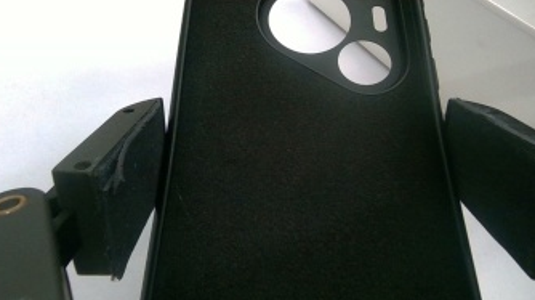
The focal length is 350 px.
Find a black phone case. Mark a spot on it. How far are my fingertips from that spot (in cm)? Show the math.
Where the fingertips would meet: at (298, 120), depth ≈ 11.2 cm
Black phone case: at (308, 217), depth ≈ 8.2 cm
Ahead = object depth - fingertip depth = 8.2 - 11.2 = -3.0 cm
Right of the fingertips ≈ 0.0 cm
Down from the fingertips ≈ 2.2 cm
Distance = √(ahead² + right² + down²) = √((-3.0)² + 0.0² + 2.2²) = 3.7 cm
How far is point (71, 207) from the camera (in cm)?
6.2
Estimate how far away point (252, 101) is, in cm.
9.6
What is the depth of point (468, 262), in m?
0.077
